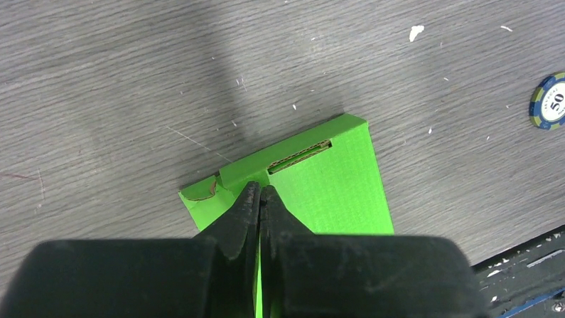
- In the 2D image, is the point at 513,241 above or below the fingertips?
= below
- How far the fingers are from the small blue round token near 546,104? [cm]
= 21
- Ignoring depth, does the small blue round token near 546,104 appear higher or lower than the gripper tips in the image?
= higher
